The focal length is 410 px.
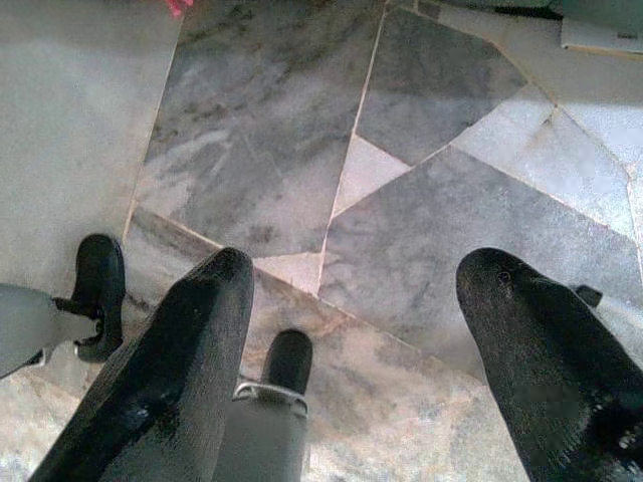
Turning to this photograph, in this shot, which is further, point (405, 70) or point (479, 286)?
point (405, 70)

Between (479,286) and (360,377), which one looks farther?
(360,377)

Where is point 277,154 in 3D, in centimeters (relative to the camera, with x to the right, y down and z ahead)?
(-7.4, -13.6, 65.2)

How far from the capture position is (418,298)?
64.3 centimetres

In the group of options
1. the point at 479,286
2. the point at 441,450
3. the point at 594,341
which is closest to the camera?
the point at 594,341

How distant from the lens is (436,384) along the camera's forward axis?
638 mm

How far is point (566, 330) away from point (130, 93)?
731mm

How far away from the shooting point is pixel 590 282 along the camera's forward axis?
2.103 feet

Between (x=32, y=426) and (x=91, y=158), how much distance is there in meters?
0.433

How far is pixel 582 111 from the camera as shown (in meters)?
0.654

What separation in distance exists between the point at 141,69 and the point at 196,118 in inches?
4.80

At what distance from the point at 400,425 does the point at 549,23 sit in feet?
2.260

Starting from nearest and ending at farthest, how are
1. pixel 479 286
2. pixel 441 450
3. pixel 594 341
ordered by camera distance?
pixel 594 341, pixel 479 286, pixel 441 450

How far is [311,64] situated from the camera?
657 mm

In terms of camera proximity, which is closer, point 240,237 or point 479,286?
point 479,286

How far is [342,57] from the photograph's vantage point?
65.7 centimetres

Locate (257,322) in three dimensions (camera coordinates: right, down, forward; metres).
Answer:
(-0.105, 0.133, 0.644)

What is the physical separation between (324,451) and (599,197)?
0.595 m

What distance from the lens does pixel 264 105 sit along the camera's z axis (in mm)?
655

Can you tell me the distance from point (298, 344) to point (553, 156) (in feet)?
1.647

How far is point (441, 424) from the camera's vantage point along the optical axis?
63.7 cm

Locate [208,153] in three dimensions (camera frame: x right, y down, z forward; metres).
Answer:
(-0.186, -0.138, 0.653)

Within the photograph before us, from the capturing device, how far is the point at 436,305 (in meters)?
0.642
